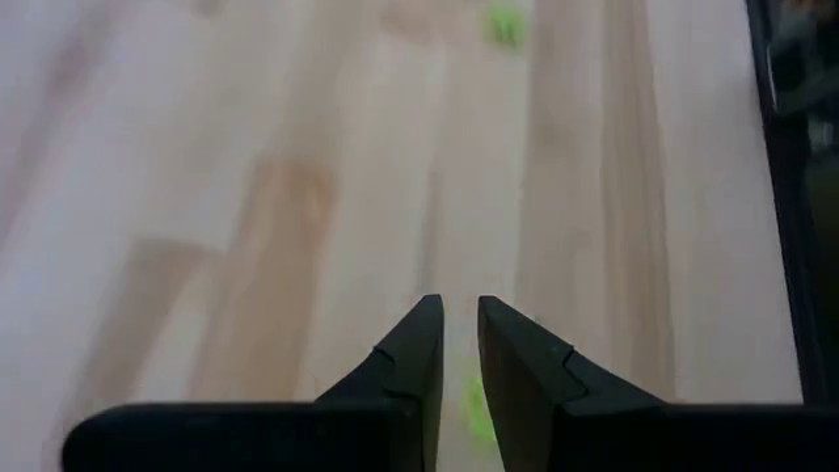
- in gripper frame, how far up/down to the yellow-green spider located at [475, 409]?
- 75 millimetres down.
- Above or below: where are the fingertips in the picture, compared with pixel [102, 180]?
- Below.
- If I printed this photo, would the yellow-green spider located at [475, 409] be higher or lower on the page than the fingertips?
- Lower.
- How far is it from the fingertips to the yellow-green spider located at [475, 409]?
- 90 millimetres.
